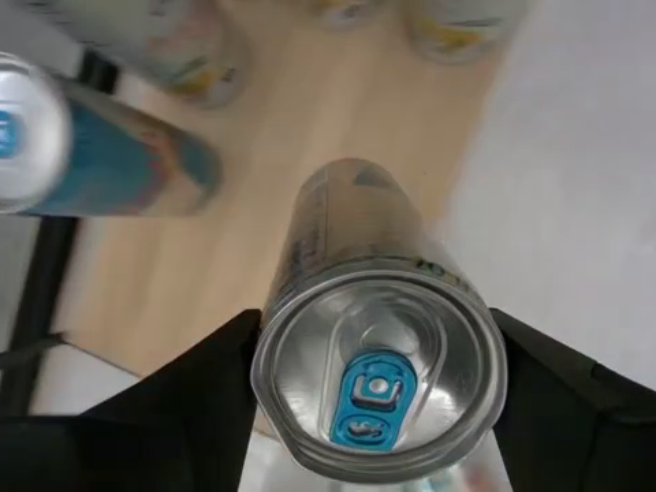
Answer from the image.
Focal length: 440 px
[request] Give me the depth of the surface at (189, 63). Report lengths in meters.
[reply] Roughly 0.204 meters from the viewpoint.
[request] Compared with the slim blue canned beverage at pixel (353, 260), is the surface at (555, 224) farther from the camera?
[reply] yes
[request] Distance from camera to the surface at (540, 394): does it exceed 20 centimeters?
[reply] no
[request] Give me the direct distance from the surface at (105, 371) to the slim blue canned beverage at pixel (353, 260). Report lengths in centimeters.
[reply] About 31.9 centimeters, straight-line.
